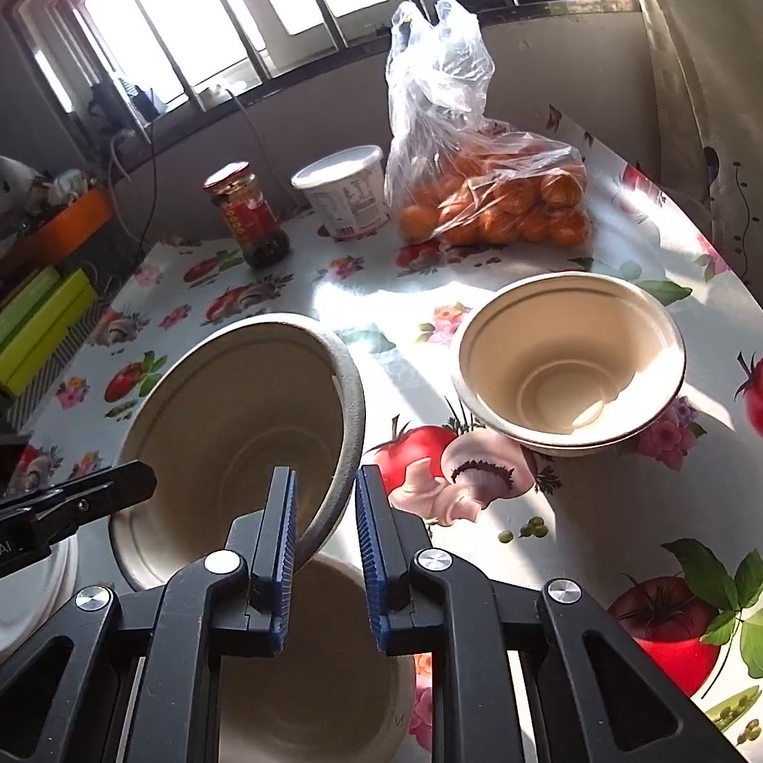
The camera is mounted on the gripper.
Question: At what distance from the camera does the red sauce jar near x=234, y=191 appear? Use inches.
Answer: 19.0in

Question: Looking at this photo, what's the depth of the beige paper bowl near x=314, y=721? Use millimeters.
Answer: 154mm

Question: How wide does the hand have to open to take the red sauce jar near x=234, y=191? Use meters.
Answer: 0.058m

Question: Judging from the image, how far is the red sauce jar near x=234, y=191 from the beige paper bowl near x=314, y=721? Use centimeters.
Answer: 51.9cm

